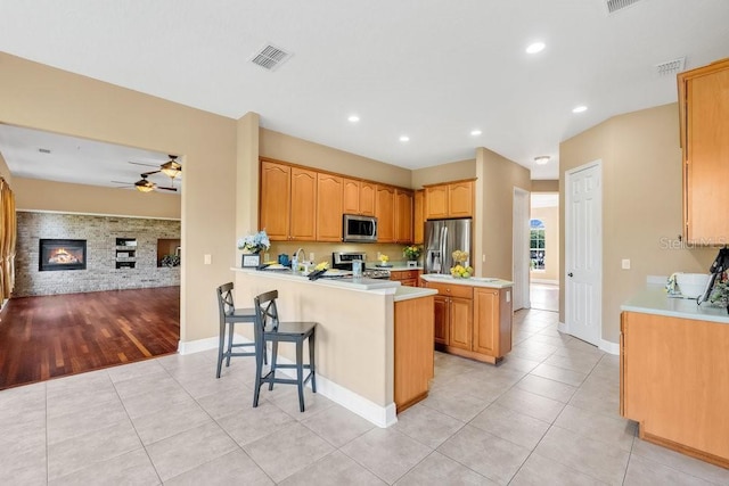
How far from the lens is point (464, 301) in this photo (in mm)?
3770

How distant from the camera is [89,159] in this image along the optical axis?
20.4 ft

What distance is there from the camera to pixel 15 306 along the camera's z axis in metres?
6.70

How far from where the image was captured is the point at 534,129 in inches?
176

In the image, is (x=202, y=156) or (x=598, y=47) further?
(x=202, y=156)

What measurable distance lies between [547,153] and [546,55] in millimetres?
3365

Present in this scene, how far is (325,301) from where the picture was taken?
2887mm

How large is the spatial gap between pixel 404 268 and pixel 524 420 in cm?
389

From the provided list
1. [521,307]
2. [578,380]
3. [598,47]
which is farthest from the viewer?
[521,307]

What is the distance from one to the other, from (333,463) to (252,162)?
3.48 metres

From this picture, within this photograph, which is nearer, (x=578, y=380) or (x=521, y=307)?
(x=578, y=380)

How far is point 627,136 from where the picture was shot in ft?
13.1

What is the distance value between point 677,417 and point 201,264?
15.3 ft

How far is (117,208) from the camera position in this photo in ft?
30.5

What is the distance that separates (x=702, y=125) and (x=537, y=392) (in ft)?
7.87

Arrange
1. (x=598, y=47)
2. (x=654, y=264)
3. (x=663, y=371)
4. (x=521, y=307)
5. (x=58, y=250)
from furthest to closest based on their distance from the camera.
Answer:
(x=58, y=250) → (x=521, y=307) → (x=654, y=264) → (x=598, y=47) → (x=663, y=371)

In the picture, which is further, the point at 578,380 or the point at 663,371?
the point at 578,380

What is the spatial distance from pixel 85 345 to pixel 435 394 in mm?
4575

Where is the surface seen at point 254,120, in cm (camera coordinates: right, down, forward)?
(-144, -161, 408)

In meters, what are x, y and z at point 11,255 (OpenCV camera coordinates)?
(-7.81, 0.28, 6.93)

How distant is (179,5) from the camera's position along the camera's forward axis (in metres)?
2.22

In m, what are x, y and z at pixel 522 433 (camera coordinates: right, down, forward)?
(1.14, 1.38, 2.26)

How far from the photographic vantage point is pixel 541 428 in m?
2.32
